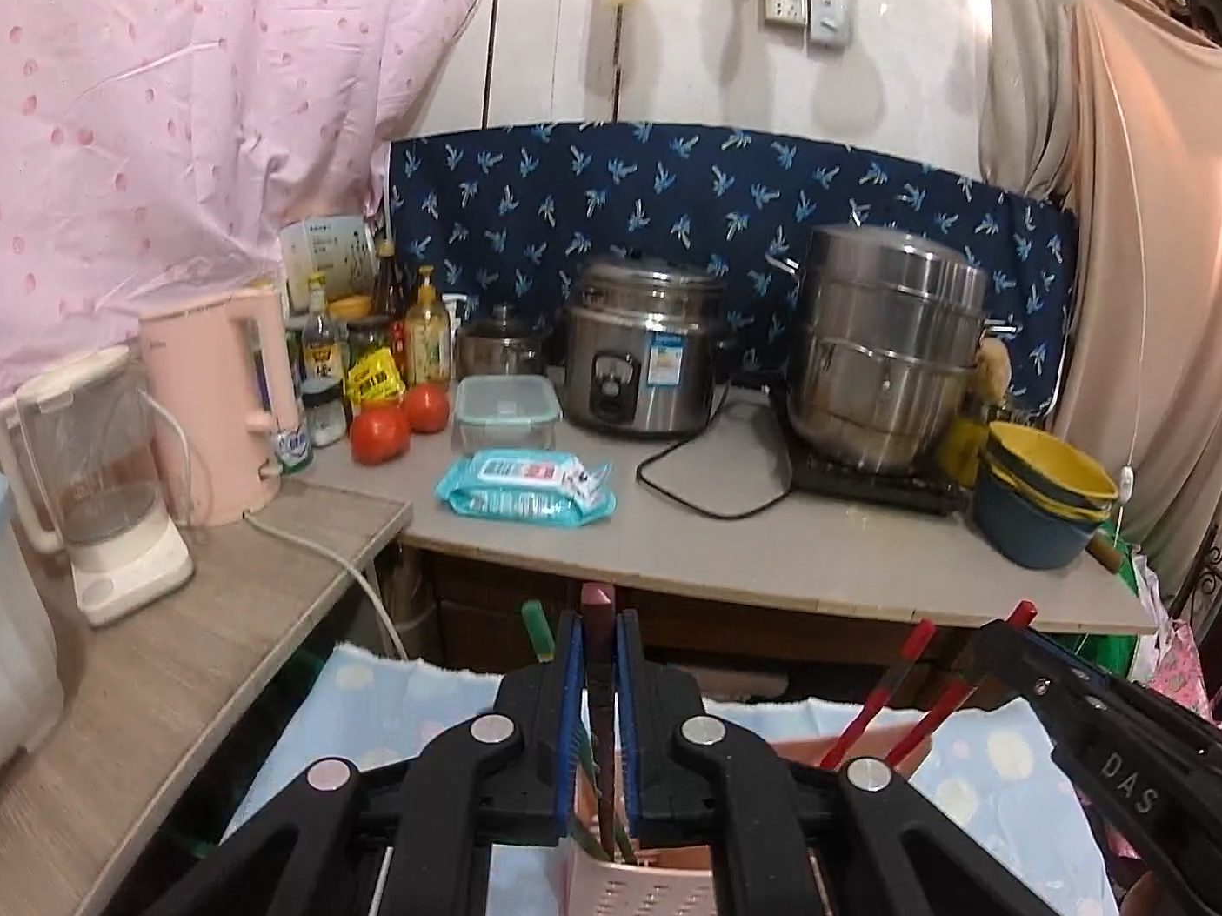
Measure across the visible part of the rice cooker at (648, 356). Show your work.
Real size ≈ 26.2 cm
Endpoints: (645, 435), (652, 259)
Size in pixels = √((652 - 645)² + (435 - 259)²) = 176 px
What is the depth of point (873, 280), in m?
0.568
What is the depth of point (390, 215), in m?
1.001
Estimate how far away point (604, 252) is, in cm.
96.9
